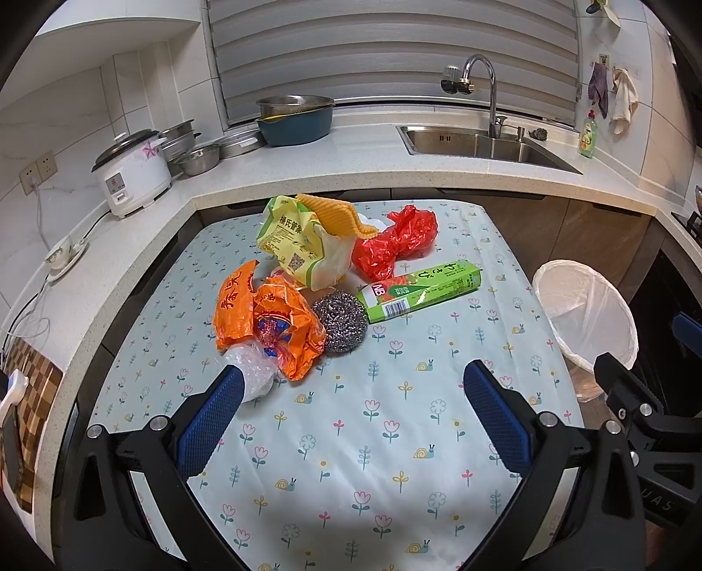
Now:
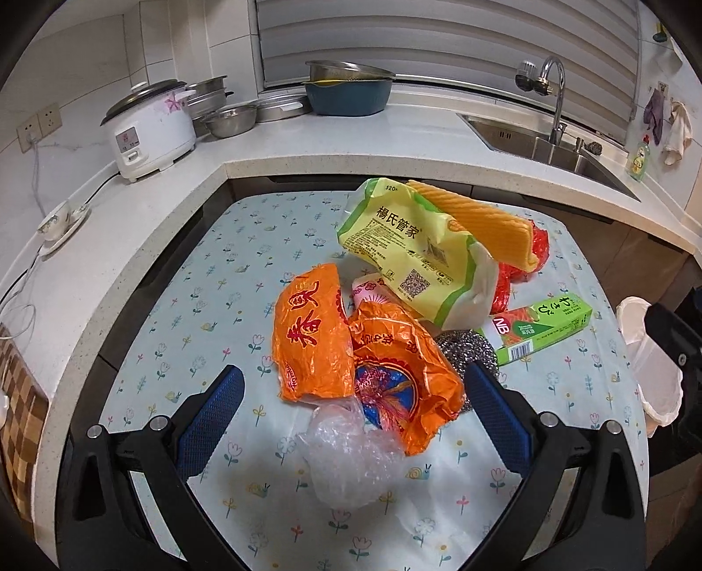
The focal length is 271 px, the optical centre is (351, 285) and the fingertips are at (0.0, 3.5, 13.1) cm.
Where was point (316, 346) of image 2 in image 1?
[232, 308]
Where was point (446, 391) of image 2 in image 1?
[304, 326]
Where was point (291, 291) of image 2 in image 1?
[226, 280]
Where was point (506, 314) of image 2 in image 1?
[385, 281]
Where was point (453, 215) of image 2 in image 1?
[315, 212]
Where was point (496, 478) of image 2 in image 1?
[369, 408]
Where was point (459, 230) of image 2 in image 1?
[312, 220]
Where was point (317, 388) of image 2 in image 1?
[231, 332]
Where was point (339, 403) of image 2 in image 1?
[245, 342]
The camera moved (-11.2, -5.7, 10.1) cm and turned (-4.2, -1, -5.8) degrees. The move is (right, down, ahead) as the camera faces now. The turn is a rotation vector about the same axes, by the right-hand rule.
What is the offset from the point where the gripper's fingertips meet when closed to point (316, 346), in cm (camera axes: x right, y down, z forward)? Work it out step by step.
Match in image 1: (232, 308)
Lens distortion: too large to triangulate
Depth by eye ≈ 20.7 cm
Right of the camera ≈ -2.8 cm
Down from the camera ≈ 4.8 cm
From the fingertips = (right, down, depth) - fingertips = (-2.8, 4.8, 20.7) - (0.0, 3.5, 13.1) = (-2.8, 1.3, 7.6) cm
Between the fingers? no
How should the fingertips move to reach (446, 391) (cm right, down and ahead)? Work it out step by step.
Match in image 1: (304, 326)
Lens distortion: too large to triangulate
Depth by eye ≈ 17.0 cm
Right of the camera ≈ 6.6 cm
Down from the camera ≈ 7.4 cm
From the fingertips = (right, down, depth) - fingertips = (6.6, 7.4, 17.0) - (0.0, 3.5, 13.1) = (6.6, 3.9, 3.9) cm
Between the fingers? no
